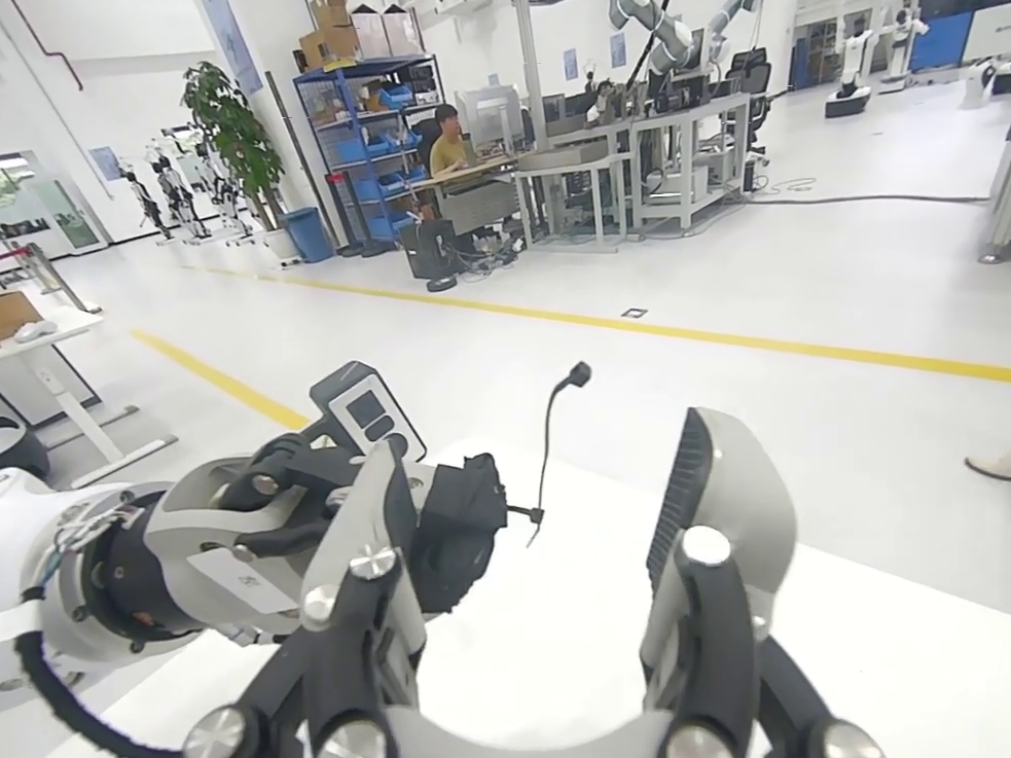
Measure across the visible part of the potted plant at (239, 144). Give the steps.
Physical size ≈ 55.5 cm
Edges: (219, 157), (265, 129)
Size in the image = √((265 - 219)² + (157 - 129)²) = 54 px
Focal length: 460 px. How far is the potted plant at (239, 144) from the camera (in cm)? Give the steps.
Depth = focal length × physical size / size in the image = 460 × 55.5 / 54 = 472.8 cm
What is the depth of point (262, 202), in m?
4.989
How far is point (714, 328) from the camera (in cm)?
231.8
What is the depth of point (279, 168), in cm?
479.9
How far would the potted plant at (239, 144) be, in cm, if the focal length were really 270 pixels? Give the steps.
Depth = focal length × physical size / size in the image = 270 × 55.5 / 54 = 277.5 cm
